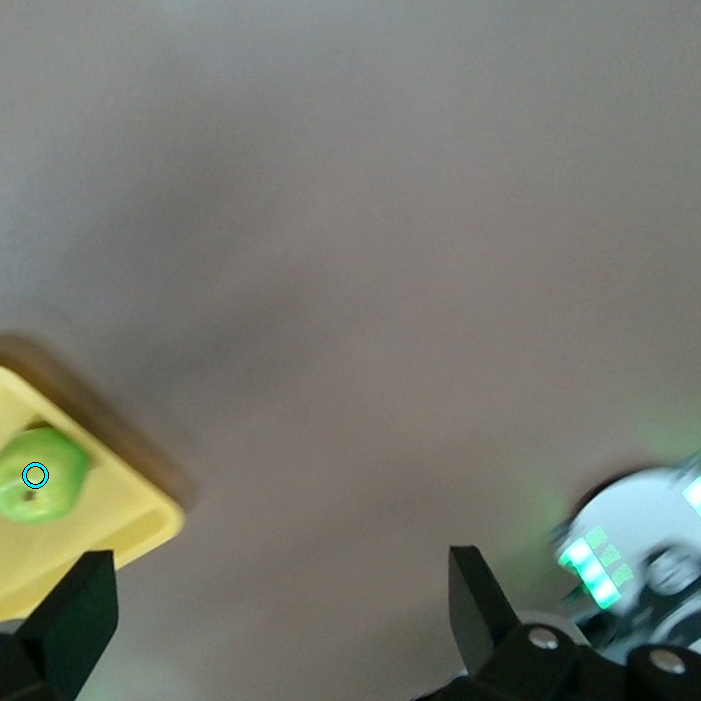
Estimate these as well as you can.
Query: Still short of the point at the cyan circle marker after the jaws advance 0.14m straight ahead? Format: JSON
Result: {"result": true}
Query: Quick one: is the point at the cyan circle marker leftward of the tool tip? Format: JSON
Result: {"result": true}
